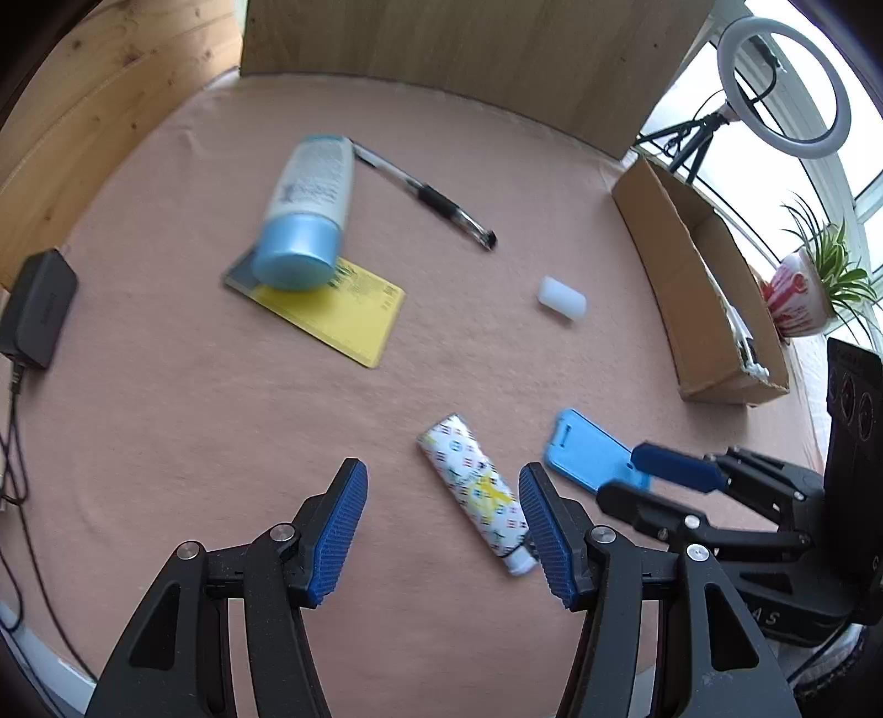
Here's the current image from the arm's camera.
**Next, the distance between the patterned tube seen at <475, 491> and the pen seen at <425, 195>.
A. 329 millimetres
B. 1027 millimetres
C. 581 millimetres
D. 186 millimetres**
D

**Determine the distance from the yellow card seen at <342, 315> to the blue-capped tube seen at <307, 216>.
A. 113 millimetres
B. 79 millimetres
C. 55 millimetres**
C

**Work out which of the blue-capped tube seen at <307, 216> and the pen seen at <425, 195> is closer to the camera.
A. the blue-capped tube
B. the pen**
A

